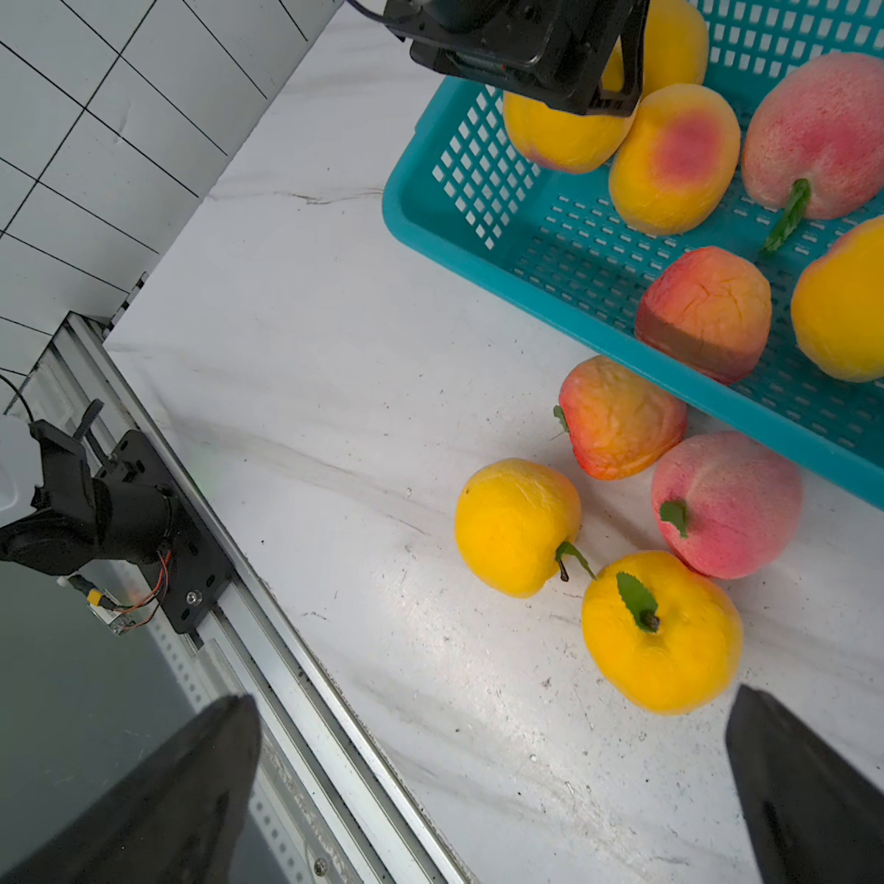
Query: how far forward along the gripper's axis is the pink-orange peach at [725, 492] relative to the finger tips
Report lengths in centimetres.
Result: approximately 14.4cm
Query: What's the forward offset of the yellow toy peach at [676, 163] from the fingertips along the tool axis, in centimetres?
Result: approximately 26.6cm
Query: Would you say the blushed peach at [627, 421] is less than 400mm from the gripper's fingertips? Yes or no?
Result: yes
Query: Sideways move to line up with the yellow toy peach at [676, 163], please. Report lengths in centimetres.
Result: right: 10.7cm
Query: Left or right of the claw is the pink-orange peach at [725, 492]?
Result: right
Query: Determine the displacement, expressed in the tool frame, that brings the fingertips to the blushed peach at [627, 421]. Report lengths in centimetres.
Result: right: 7.5cm, down: 2.6cm, forward: 19.0cm
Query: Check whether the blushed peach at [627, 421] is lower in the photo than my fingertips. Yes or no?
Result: no
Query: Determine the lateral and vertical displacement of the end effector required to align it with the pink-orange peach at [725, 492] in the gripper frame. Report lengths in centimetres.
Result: right: 11.3cm, down: 4.0cm
